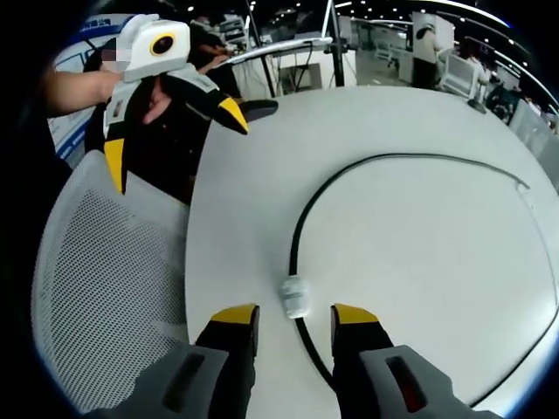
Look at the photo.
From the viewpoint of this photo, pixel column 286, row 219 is 18.8 centimeters away.
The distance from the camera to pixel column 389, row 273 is 13.7 centimeters.
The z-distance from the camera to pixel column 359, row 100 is 33.6 centimeters.
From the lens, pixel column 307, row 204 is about 18.8 centimeters away.
